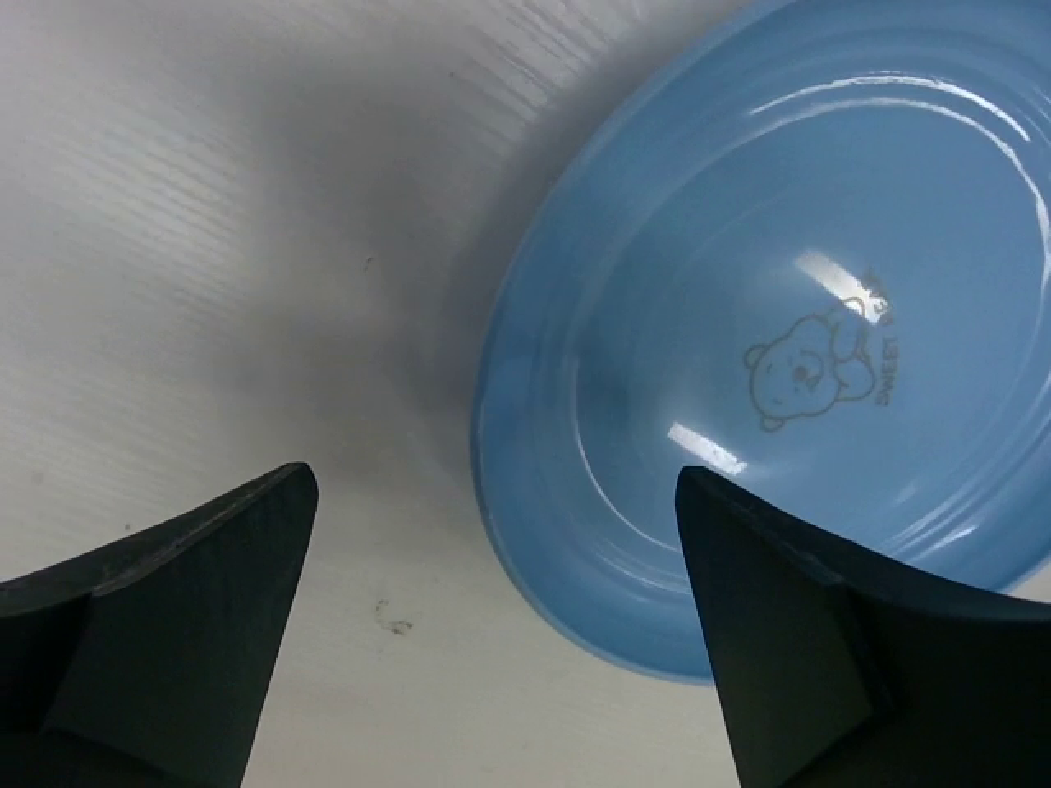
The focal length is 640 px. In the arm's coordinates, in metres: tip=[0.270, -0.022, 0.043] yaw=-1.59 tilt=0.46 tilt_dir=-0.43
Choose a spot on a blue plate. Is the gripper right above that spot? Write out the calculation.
Blue plate: pixel (775, 286)
Spot straight below the gripper: (481, 431)
Error right in the image: about 0.078 m
Error up in the image: about 0.035 m
Image right, in the arm's axes = (cos(yaw), sin(yaw)) = (cos(-1.59), sin(-1.59)) = (-0.019, -1.000)
Image up, in the arm's axes = (-sin(yaw), cos(yaw)) = (1.000, -0.019)
Move = error right * image right + error up * image up = 0.078 * (-0.019, -1.000) + 0.035 * (1.000, -0.019) = (0.034, -0.079) m
New position = tip + move = (0.270, -0.022) + (0.034, -0.079) = (0.304, -0.101) m
Distance to move = sqrt(0.034^2 + (-0.079)^2) = 0.086 m
Lined up (within 0.02 m)? 0.086 >= 0.02, so no
